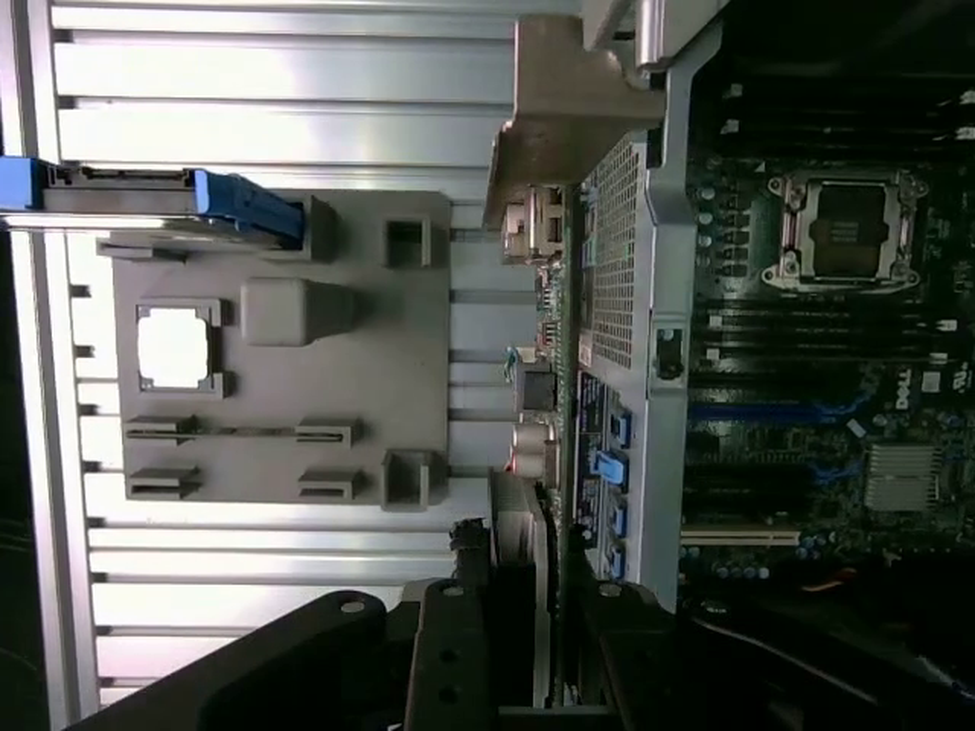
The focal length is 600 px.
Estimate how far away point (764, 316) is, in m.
0.38
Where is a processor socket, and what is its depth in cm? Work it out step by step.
Position in the image: (847, 220)
Opposite edges: (782, 232), (913, 232)
Size in pixels = 913 − 782 = 131 px
True size ≈ 8.4 cm
Distance = focal length × true size ÷ size in pixels = 600 × 8.4 ÷ 131 = 38.5 cm
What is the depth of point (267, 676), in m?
0.08
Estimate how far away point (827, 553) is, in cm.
40.1
